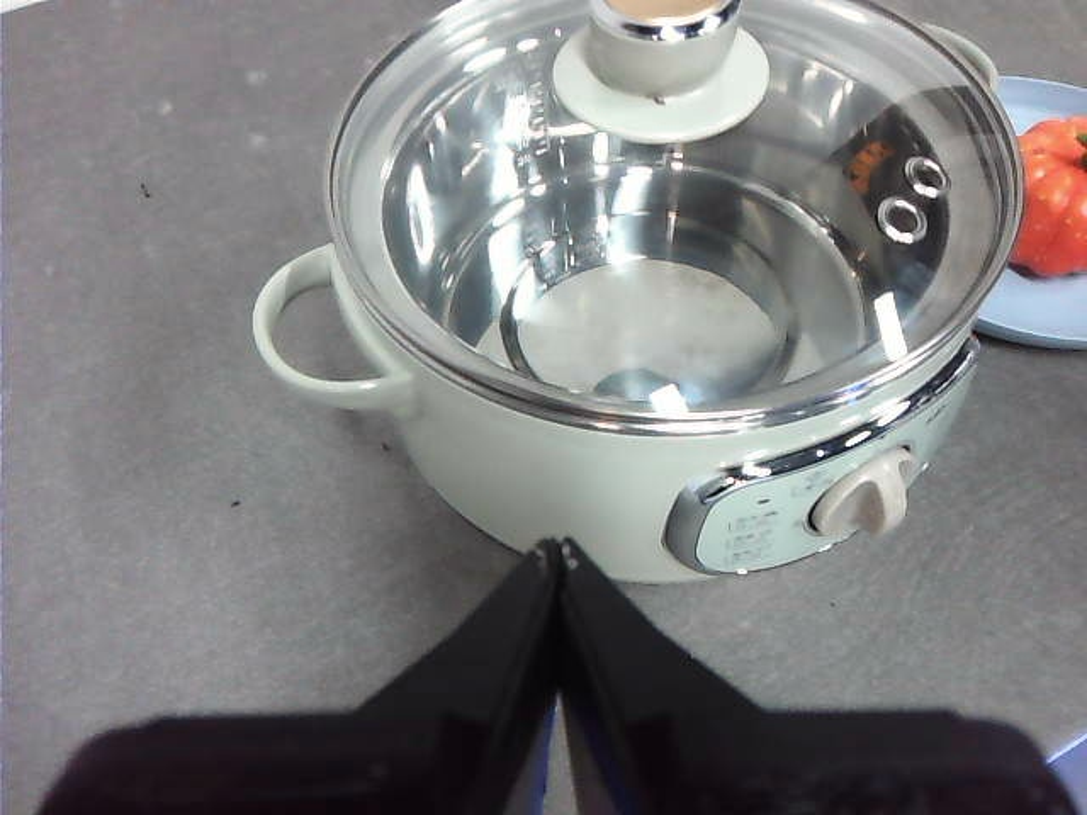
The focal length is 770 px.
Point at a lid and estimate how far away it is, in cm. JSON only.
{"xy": [768, 267], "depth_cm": 35.8}
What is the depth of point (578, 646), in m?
0.096
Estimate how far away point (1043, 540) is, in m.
0.334
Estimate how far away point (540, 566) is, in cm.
11.8
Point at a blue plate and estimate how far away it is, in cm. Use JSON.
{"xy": [1040, 313], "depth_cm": 39.3}
